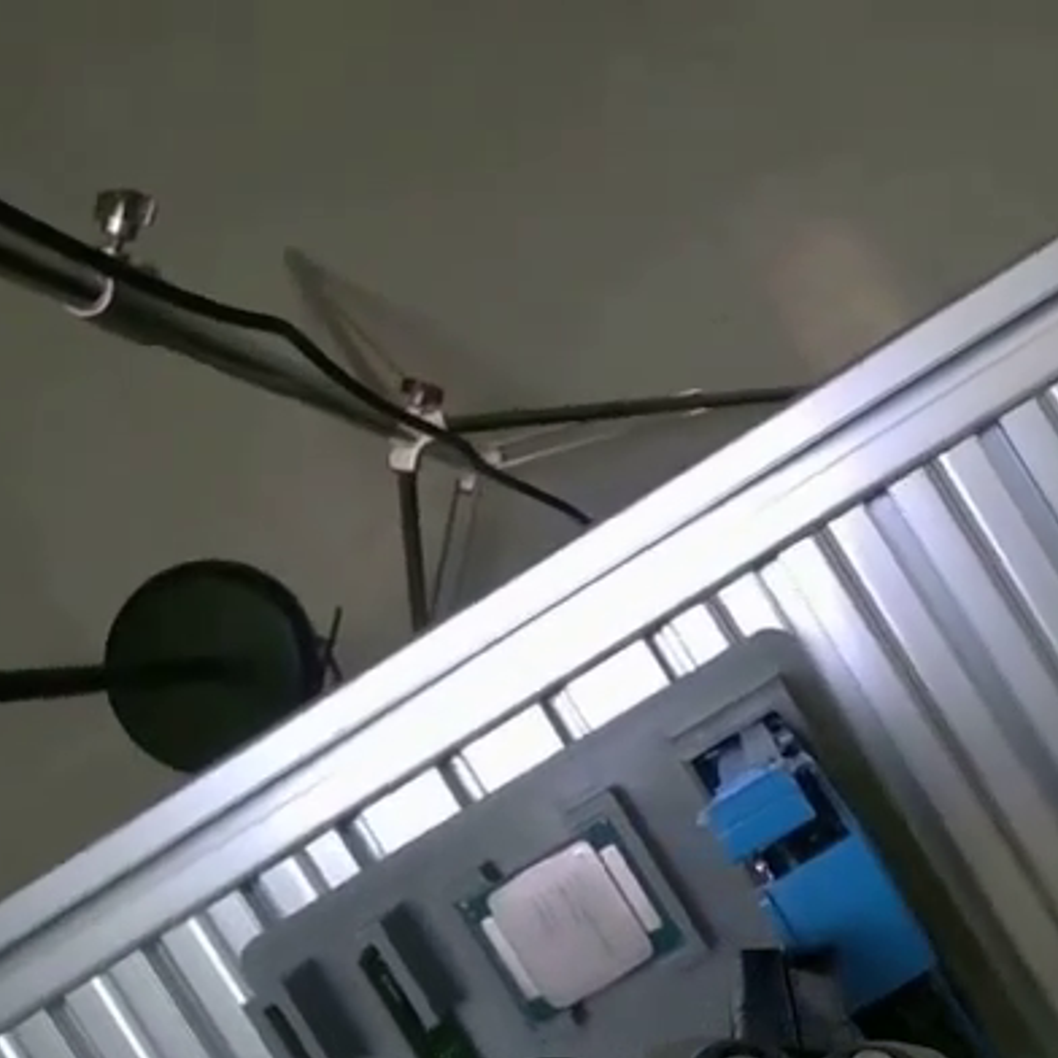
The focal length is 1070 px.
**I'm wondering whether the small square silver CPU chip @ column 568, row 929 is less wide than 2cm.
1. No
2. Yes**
1

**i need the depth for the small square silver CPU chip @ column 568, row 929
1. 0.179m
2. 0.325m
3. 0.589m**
2

